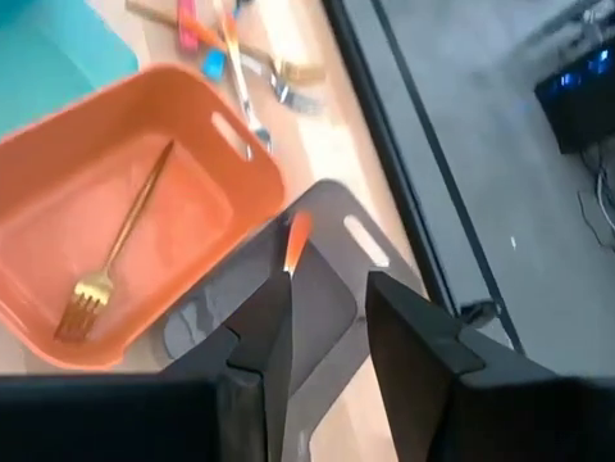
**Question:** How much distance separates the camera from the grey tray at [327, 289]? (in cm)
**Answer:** 40.0

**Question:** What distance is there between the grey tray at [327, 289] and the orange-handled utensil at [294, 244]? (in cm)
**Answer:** 5.7

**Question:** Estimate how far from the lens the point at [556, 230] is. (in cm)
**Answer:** 229.8

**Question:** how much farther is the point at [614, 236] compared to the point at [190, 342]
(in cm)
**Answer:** 227.5

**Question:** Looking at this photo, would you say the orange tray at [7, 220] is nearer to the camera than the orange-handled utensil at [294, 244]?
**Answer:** yes

